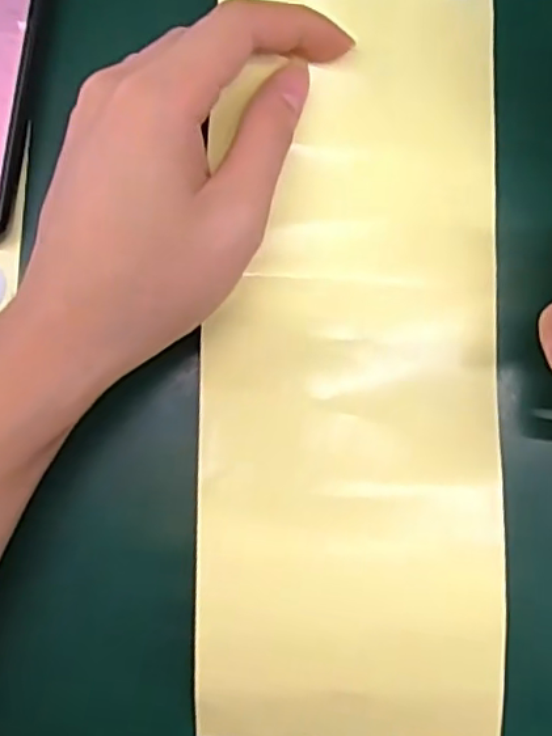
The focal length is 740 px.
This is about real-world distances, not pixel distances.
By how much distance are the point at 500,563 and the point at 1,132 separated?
24.2 centimetres

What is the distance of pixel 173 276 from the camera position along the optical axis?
9.01 inches

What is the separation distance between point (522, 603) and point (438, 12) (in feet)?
0.759

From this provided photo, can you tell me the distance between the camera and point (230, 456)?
0.892 feet

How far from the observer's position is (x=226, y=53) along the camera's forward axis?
8.75 inches

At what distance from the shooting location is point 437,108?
0.277 meters

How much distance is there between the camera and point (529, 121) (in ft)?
0.915

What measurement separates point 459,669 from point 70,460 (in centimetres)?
16.2

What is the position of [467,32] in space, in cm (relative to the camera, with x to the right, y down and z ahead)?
(7.2, -12.7, 27.5)

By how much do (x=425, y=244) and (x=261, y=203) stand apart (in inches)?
2.95

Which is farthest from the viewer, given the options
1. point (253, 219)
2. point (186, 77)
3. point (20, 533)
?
point (20, 533)

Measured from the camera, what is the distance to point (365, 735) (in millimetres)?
279

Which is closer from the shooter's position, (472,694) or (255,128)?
(255,128)

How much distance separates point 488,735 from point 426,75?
0.244 metres

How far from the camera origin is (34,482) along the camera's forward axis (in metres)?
0.249

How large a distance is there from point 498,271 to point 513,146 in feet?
0.160

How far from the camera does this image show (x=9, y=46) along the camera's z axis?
0.273 metres

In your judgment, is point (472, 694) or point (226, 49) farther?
point (472, 694)

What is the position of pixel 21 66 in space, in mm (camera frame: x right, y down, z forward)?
(-96, -114, 275)

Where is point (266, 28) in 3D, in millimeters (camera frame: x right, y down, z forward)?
(-3, -108, 231)

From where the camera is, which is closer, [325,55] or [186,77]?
[186,77]

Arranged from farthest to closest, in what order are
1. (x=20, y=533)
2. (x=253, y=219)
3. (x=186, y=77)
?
(x=20, y=533) > (x=253, y=219) > (x=186, y=77)

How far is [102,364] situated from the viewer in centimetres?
22.9
